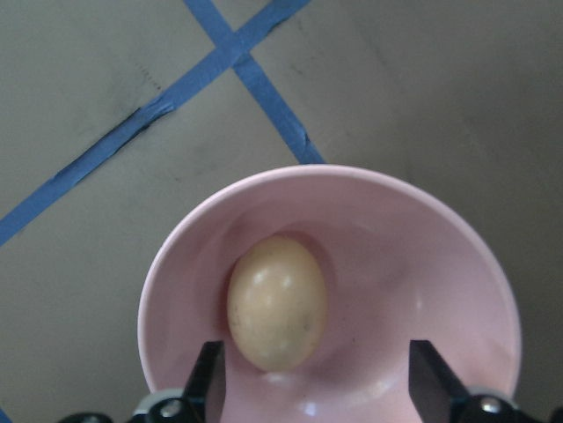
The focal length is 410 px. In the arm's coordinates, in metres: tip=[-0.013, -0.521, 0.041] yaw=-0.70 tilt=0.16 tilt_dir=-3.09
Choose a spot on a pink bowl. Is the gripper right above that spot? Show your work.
Pink bowl: pixel (411, 273)
Going straight down, the gripper lands at: (316, 347)
Error right in the image ≈ 0.039 m
Error up in the image ≈ 0.028 m
Image right, in the arm's axes = (cos(yaw), sin(yaw)) = (cos(-0.70), sin(-0.70)) = (0.765, -0.644)
Image up, in the arm's axes = (-sin(yaw), cos(yaw)) = (0.644, 0.765)
Move = error right · image right + error up · image up = 0.039 · (0.765, -0.644) + 0.028 · (0.644, 0.765) = (0.048, -0.004) m
New position = tip + move = (-0.013, -0.521) + (0.048, -0.004) = (0.035, -0.525) m
Distance to move = √(0.048² + (-0.004)²) = 0.048 m
Lined up (within 0.02 m)? 0.048 ≥ 0.02, so no
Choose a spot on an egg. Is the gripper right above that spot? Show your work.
Egg: pixel (276, 299)
Going straight down, the gripper lands at: (316, 347)
Error right in the image ≈ -0.016 m
Error up in the image ≈ 0.021 m
Image right, in the arm's axes = (cos(yaw), sin(yaw)) = (cos(-0.70), sin(-0.70)) = (0.765, -0.644)
Image up, in the arm's axes = (-sin(yaw), cos(yaw)) = (0.644, 0.765)
Move = error right · image right + error up · image up = -0.016 · (0.765, -0.644) + 0.021 · (0.644, 0.765) = (0.001, 0.026) m
New position = tip + move = (-0.013, -0.521) + (0.001, 0.026) = (-0.012, -0.495) m
Distance to move = √(0.001² + 0.026²) = 0.026 m
Lined up (within 0.02 m)? 0.026 ≥ 0.02, so no
